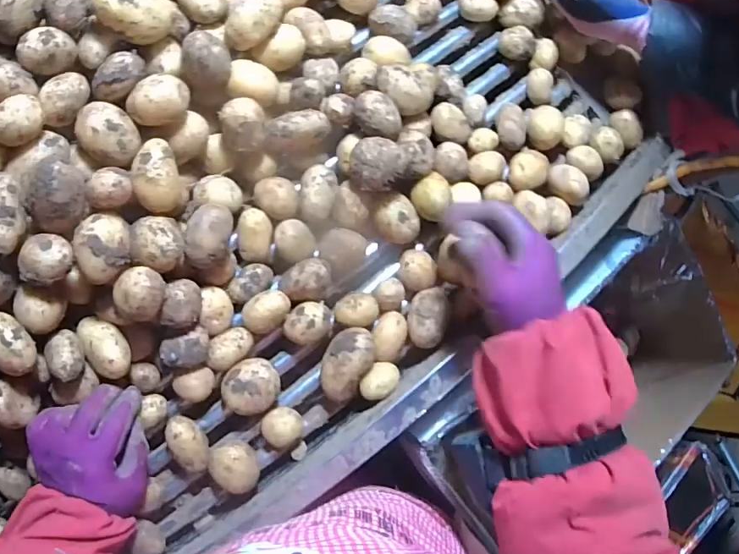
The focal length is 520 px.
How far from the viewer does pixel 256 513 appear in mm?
428

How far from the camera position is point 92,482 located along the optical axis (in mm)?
363

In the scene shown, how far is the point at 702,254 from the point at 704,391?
0.278 meters

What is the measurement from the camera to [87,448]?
36.7cm

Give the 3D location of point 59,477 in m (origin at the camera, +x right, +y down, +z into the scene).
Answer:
(-0.252, 0.172, 0.357)

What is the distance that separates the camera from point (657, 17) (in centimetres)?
43.3

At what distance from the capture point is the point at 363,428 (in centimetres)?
45.5

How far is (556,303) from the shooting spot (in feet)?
1.193

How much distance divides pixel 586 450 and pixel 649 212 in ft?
1.057

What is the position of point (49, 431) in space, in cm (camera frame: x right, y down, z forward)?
(-26.4, 13.4, 36.7)

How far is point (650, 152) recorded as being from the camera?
541mm

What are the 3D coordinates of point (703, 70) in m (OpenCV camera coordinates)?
(0.368, -0.212, 0.443)

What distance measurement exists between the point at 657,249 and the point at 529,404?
33.9 cm

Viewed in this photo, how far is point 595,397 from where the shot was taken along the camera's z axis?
334 mm

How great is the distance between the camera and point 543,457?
0.340 meters
